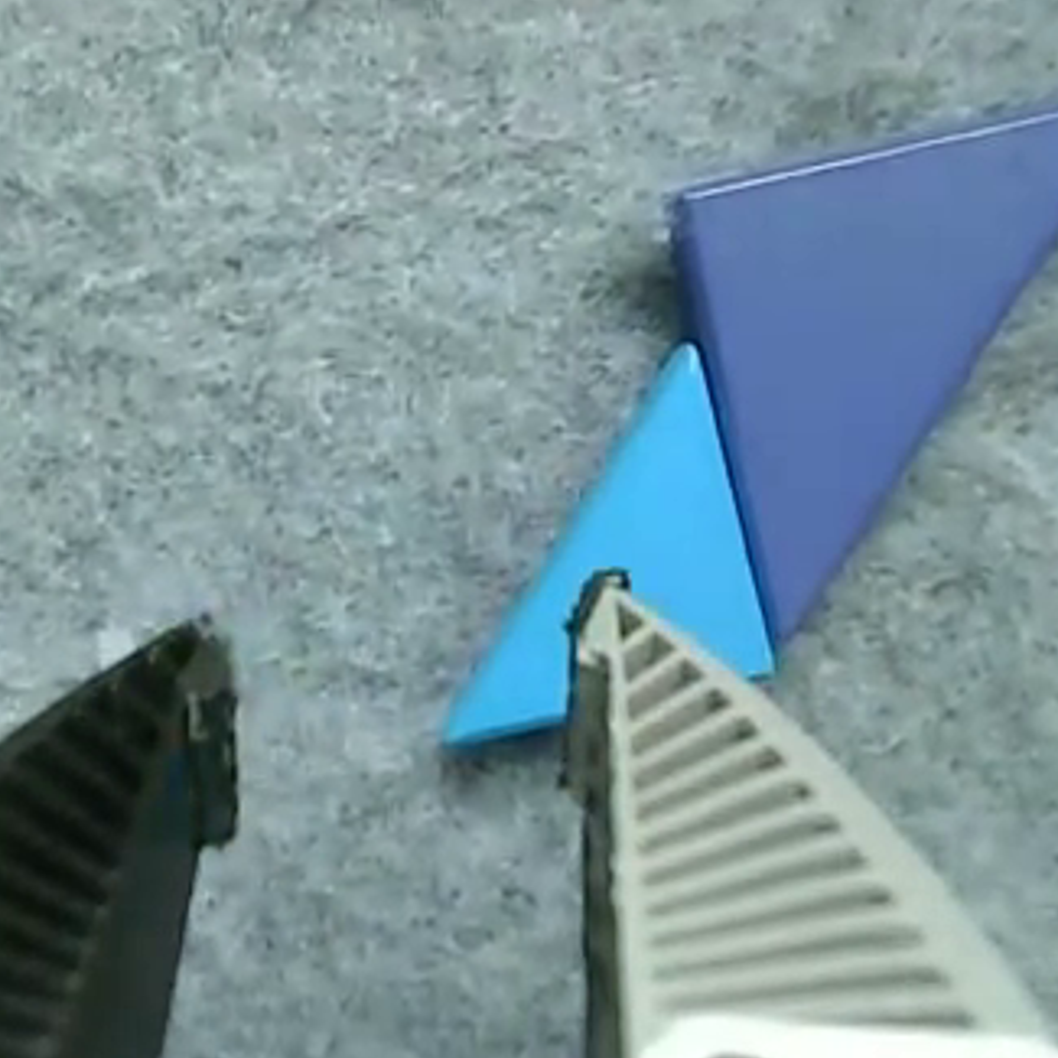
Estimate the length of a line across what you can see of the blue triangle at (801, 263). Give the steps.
Real size ≈ 3.3 cm
Edge pixels: (691, 190), (968, 374)
Size in pixels = sqrt((968 - 691)^2 + (374 - 190)^2) = 333 px
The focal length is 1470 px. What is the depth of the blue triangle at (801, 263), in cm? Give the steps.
Depth = focal length * real size / size in pixels = 1470 * 3.3 / 333 = 14.6 cm
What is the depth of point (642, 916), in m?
0.090
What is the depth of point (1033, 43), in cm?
15.3
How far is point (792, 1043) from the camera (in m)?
0.076
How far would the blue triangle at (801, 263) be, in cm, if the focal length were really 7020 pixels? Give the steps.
Depth = focal length * real size / size in pixels = 7020 * 3.3 / 333 = 69.6 cm
